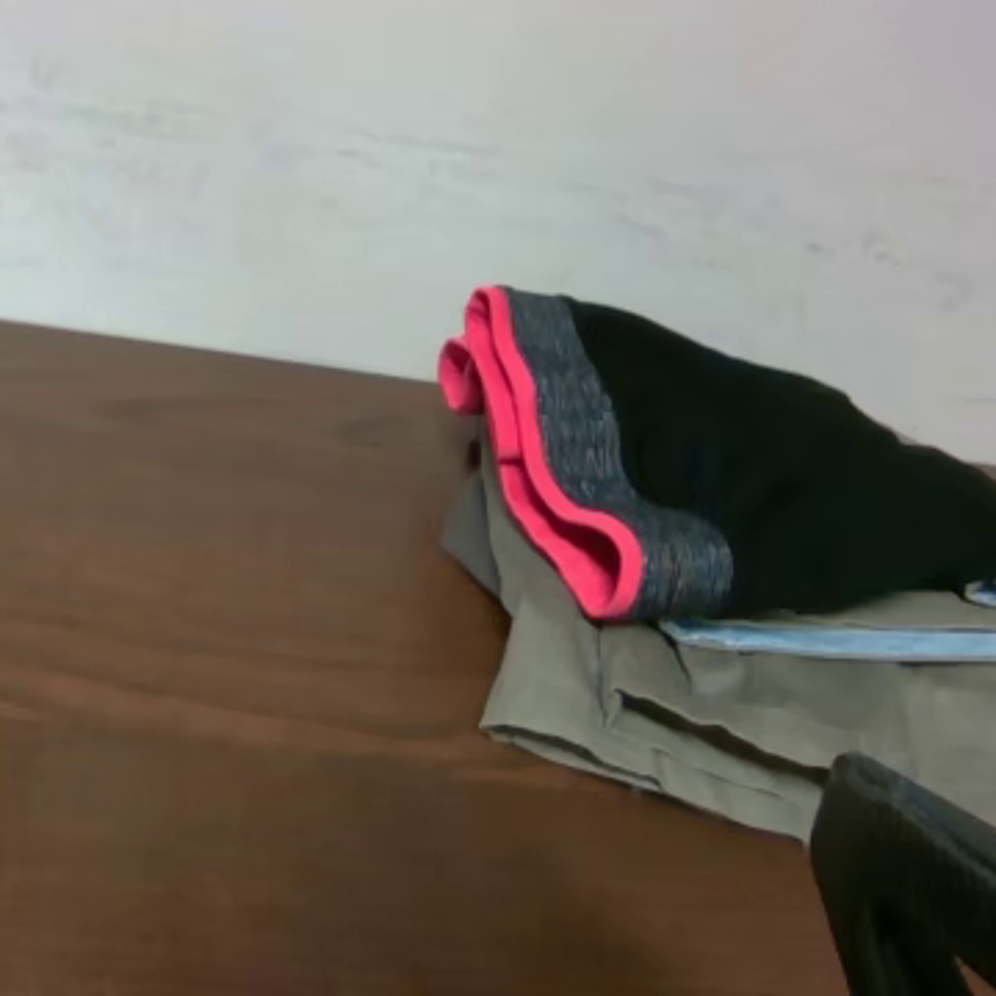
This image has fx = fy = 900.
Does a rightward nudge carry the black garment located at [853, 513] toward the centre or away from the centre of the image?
Away from the centre.
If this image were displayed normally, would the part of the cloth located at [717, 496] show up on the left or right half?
Right.
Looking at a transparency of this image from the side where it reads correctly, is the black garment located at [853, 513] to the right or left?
Right.
